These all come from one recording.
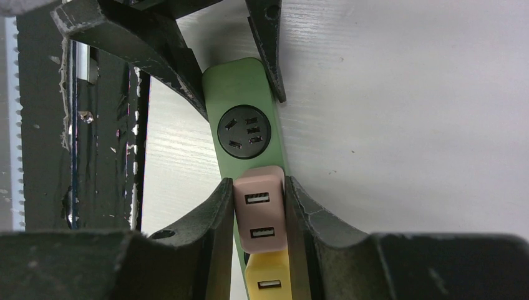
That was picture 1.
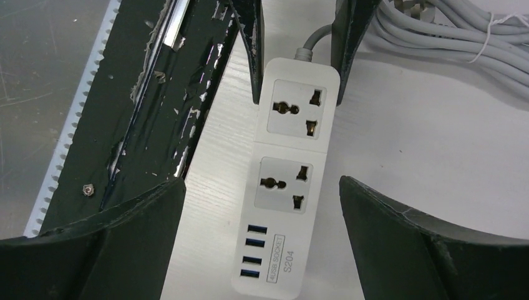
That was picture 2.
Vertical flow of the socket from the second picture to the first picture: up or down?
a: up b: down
a

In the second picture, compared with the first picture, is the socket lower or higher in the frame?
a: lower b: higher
a

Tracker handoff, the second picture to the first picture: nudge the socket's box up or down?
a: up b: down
a

